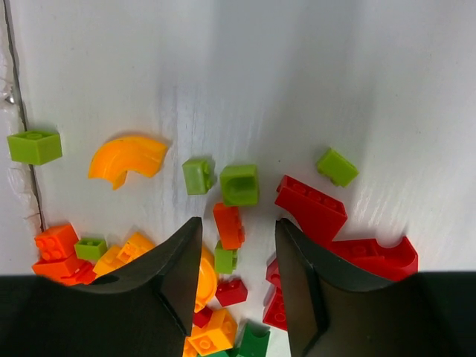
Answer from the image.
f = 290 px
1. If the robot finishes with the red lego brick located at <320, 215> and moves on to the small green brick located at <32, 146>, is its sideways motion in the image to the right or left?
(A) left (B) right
(A)
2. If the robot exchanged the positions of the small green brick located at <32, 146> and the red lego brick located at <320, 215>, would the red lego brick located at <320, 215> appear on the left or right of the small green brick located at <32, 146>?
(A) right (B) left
(B)
